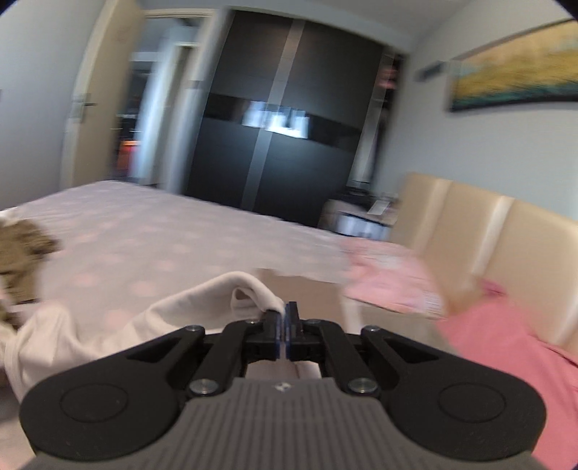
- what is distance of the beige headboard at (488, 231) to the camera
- Its depth is about 2.6 ft.
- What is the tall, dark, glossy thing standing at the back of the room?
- It looks like a wardrobe with shiny dark doors.
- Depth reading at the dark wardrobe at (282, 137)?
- Estimated at 7.7 ft.
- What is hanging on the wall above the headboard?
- A colourful picture with yellow and green tones hangs on the wall above the headboard.
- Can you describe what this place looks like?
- This is a bedroom with pale walls, a large bed with a padded headboard and a tall dark wardrobe behind it. Fabric items in white, pink and brown lie on the bed, and a door stands open on the left. A black gripper is at the bottom of the view, with a white cloth at its jaws.
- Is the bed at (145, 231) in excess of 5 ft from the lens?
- No
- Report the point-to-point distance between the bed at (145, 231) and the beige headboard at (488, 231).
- Estimated: 4.2 ft.
